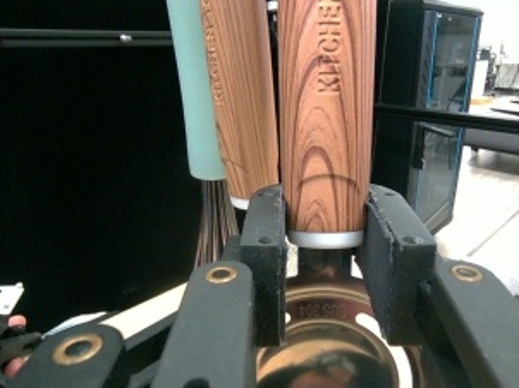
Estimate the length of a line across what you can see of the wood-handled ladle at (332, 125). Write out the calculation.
Real size ~ 2.3 cm
Endpoints: (280, 125), (372, 125)
Apparent size = 372 - 280 = 92 px
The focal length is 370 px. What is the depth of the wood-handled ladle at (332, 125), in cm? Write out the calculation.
Distance from the camera = focal length * real size / apparent size = 370 * 2.3 / 92 = 9.2 cm
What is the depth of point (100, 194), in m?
1.12
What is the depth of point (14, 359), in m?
0.37
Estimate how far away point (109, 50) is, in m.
1.00
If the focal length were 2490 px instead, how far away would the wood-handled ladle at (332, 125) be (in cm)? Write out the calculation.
Distance from the camera = focal length * real size / apparent size = 2490 * 2.3 / 92 = 62.2 cm
